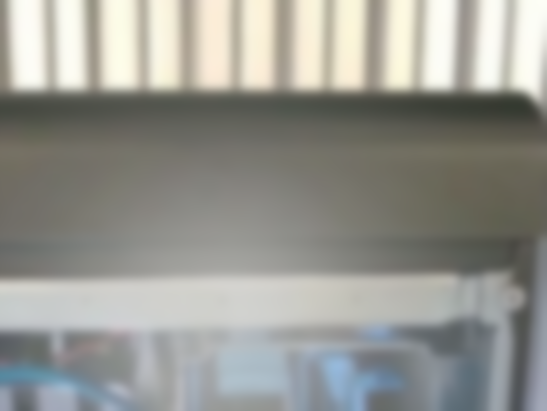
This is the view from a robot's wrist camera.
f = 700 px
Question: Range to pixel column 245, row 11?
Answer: 30.9 cm.

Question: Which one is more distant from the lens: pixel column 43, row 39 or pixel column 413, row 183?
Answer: Pixel column 43, row 39.

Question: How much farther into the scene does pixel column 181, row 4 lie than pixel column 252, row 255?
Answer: 16.2 cm.

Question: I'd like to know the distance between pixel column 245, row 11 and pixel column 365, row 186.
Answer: 18.5 cm.

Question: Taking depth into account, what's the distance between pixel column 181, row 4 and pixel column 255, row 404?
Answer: 19.9 cm.

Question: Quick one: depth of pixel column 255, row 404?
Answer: 16.1 cm.

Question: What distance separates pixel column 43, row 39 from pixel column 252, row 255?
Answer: 19.9 cm.

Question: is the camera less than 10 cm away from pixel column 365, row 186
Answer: No.

